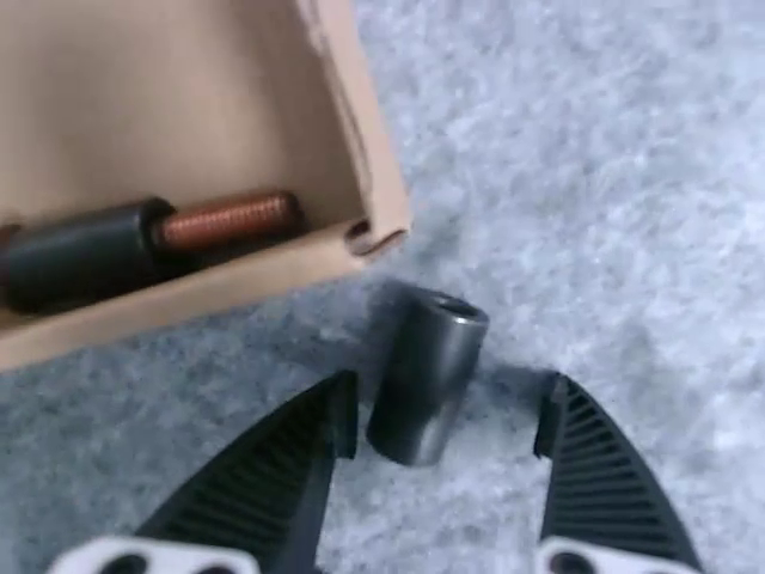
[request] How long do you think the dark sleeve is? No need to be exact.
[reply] 38 mm
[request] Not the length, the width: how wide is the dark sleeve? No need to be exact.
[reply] 18 mm
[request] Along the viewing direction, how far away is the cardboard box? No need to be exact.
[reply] 70 mm
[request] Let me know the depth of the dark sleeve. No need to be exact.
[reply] 112 mm
